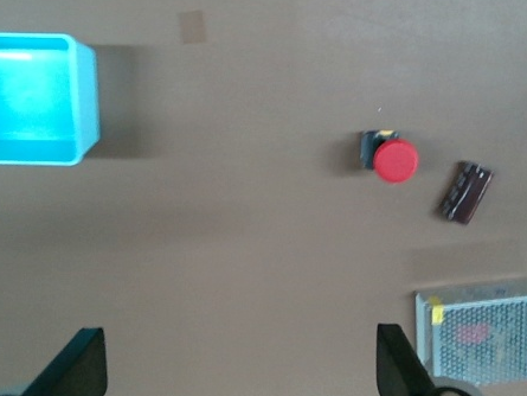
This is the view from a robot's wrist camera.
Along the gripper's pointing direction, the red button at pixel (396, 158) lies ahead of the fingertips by 23.2 cm.
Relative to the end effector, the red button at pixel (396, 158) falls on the right.
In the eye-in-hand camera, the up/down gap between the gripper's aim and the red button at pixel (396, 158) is 4.6 cm up.
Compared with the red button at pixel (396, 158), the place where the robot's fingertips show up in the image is lower.
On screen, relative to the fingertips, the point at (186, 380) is lower.
